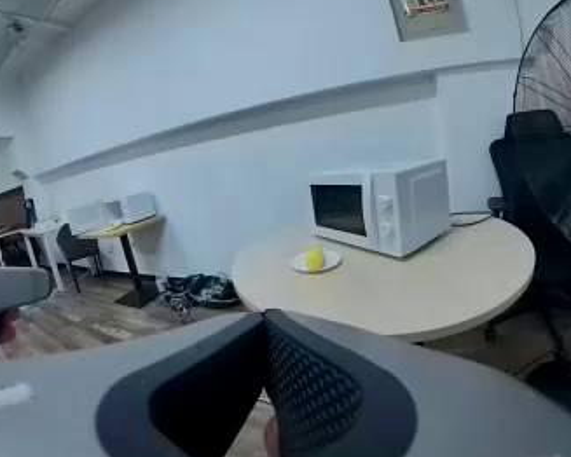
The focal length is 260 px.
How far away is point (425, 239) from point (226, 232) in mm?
1715

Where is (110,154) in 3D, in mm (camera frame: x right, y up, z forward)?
(-1879, 752, 2400)

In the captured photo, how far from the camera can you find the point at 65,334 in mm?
1734

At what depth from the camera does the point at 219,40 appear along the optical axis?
1605mm

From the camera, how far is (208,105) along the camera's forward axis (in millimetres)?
1779

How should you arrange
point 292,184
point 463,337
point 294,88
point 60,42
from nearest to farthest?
point 463,337 < point 294,88 < point 292,184 < point 60,42

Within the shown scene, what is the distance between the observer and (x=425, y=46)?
125.6cm

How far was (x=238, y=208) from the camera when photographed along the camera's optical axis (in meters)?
2.11

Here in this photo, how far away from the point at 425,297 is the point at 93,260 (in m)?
3.54

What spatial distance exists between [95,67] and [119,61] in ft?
1.39

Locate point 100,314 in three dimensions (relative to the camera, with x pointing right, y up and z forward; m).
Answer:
(-1.625, -0.826, 2.029)

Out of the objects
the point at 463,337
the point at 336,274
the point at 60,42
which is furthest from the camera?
the point at 60,42

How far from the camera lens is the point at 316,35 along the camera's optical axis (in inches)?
55.80

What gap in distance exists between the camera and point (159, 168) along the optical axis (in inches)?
88.30

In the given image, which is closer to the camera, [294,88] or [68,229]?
[294,88]

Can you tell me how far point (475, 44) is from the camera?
115.8 cm

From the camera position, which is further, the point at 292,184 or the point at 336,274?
the point at 292,184

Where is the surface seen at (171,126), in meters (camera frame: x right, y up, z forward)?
(-0.933, 0.823, 1.926)

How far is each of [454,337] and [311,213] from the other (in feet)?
3.81

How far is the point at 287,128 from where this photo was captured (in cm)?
181.7

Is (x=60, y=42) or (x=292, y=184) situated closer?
(x=292, y=184)

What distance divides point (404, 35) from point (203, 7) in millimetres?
1518

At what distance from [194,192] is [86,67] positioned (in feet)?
6.40
